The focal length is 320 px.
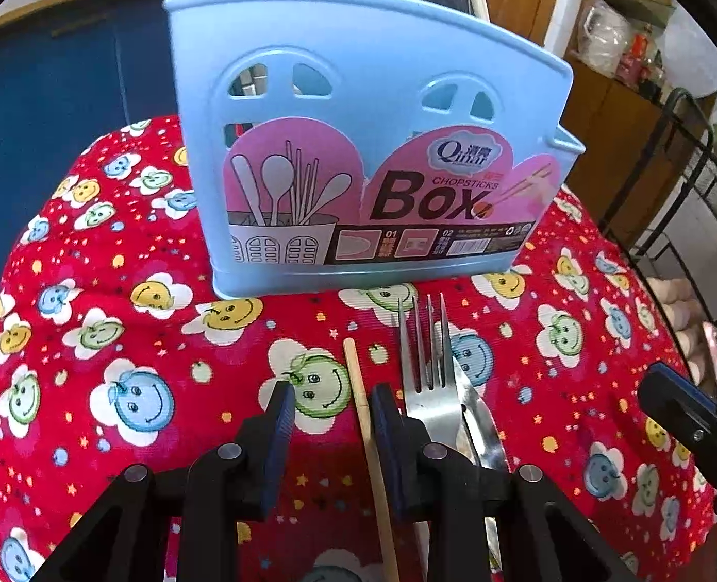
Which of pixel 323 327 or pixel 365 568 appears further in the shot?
pixel 323 327

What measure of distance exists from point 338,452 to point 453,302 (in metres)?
0.092

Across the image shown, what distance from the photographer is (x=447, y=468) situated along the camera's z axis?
0.069 m

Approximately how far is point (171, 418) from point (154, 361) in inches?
0.99

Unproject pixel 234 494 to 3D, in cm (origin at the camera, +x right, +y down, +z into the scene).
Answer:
(-2.9, 4.9, 6.1)

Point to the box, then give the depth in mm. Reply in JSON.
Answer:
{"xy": [368, 161], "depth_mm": 105}

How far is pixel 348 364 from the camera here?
0.415 feet

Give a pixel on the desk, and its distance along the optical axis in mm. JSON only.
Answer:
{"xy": [85, 368], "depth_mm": 100}

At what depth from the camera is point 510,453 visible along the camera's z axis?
0.120 meters

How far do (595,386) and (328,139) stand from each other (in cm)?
19.3

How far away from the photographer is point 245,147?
92 millimetres

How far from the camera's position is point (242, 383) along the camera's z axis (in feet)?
0.369

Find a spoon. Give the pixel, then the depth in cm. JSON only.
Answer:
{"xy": [479, 420], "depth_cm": 12.6}

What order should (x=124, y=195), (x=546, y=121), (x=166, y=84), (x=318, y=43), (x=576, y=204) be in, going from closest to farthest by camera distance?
(x=318, y=43) → (x=546, y=121) → (x=124, y=195) → (x=576, y=204) → (x=166, y=84)

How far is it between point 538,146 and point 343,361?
0.127 m

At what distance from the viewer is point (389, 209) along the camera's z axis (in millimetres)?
124

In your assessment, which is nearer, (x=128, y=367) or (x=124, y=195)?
(x=128, y=367)

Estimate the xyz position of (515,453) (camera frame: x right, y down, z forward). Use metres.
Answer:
(0.074, 0.073, 0.120)

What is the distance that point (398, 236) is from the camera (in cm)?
13.9

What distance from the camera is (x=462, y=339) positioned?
0.486ft
